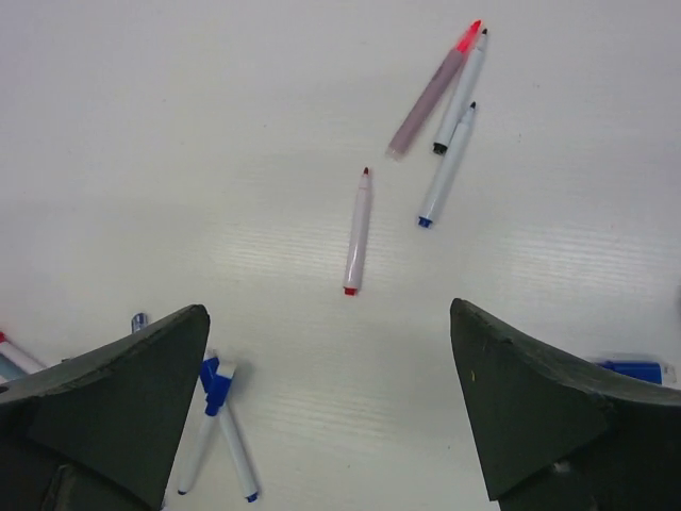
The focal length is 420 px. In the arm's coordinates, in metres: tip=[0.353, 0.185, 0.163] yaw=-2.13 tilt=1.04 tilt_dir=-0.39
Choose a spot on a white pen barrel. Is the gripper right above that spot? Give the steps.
White pen barrel: at (228, 426)
Spot straight below the gripper: (393, 315)
Offset right in the picture ≈ -0.121 m
Offset up in the picture ≈ -0.078 m
Picture right, in the arm's axes = (cos(yaw), sin(yaw)) = (cos(-2.13), sin(-2.13)) = (-0.531, -0.848)
Picture up, in the arm's axes = (-sin(yaw), cos(yaw)) = (0.848, -0.531)
Move = offset right × picture right + offset up × picture up = -0.121 × (-0.531, -0.848) + (-0.078) × (0.848, -0.531) = (-0.002, 0.144) m
Target = tip + move = (0.353, 0.185) + (-0.002, 0.144) = (0.351, 0.329) m
Distance to move = √((-0.002)² + 0.144²) = 0.144 m
Lined up (within 0.02 m)? 0.144 ≥ 0.02, so no
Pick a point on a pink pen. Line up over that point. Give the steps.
Pink pen: at (443, 77)
Spot straight below the gripper: (393, 315)
Offset right in the picture ≈ 0.040 m
Offset up in the picture ≈ 0.155 m
Picture right, in the arm's axes = (cos(yaw), sin(yaw)) = (cos(-2.13), sin(-2.13)) = (-0.531, -0.848)
Picture up, in the arm's axes = (-sin(yaw), cos(yaw)) = (0.848, -0.531)
Move = offset right × picture right + offset up × picture up = 0.040 × (-0.531, -0.848) + 0.155 × (0.848, -0.531) = (0.110, -0.116) m
Target = tip + move = (0.353, 0.185) + (0.110, -0.116) = (0.463, 0.069) m
Distance to move = √(0.110² + (-0.116)²) = 0.160 m
Already lined up (within 0.02 m)? 0.160 ≥ 0.02, so no
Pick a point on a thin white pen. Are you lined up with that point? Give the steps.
Thin white pen: at (460, 100)
Spot straight below the gripper: (393, 315)
Offset right in the picture ≈ 0.050 m
Offset up in the picture ≈ 0.137 m
Picture right, in the arm's axes = (cos(yaw), sin(yaw)) = (cos(-2.13), sin(-2.13)) = (-0.531, -0.848)
Picture up, in the arm's axes = (-sin(yaw), cos(yaw)) = (0.848, -0.531)
Move = offset right × picture right + offset up × picture up = 0.050 × (-0.531, -0.848) + 0.137 × (0.848, -0.531) = (0.090, -0.115) m
Target = tip + move = (0.353, 0.185) + (0.090, -0.115) = (0.443, 0.070) m
Distance to move = √(0.090² + (-0.115)²) = 0.146 m
Lined up (within 0.02 m)? 0.146 ≥ 0.02, so no
